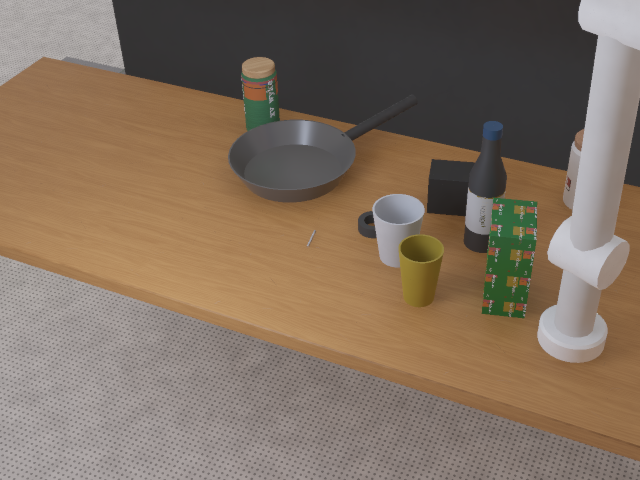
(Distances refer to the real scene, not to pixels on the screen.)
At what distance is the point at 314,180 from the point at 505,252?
0.485 meters

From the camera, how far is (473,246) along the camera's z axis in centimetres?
152.0

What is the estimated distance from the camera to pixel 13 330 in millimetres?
2753

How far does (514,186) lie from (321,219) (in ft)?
1.203

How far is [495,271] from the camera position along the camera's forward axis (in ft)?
4.425

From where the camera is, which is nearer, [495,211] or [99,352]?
[495,211]

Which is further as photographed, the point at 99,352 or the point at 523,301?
the point at 99,352

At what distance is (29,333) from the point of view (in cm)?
274.1

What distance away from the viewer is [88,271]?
151.6cm

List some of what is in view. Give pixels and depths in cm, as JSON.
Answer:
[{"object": "cup", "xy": [420, 273], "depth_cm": 136.9}, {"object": "jar", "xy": [260, 92], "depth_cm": 175.7}]

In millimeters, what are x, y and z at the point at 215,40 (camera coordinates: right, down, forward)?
(-262, -500, 2265)

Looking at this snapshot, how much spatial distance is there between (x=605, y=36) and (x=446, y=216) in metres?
0.622

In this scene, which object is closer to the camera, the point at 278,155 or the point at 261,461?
the point at 278,155

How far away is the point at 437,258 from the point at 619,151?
346mm

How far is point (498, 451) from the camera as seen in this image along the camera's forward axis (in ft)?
7.695

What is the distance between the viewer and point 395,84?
2110 mm

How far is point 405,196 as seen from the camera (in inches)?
58.65

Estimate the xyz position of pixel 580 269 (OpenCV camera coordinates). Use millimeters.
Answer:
(352, 40, 1222)
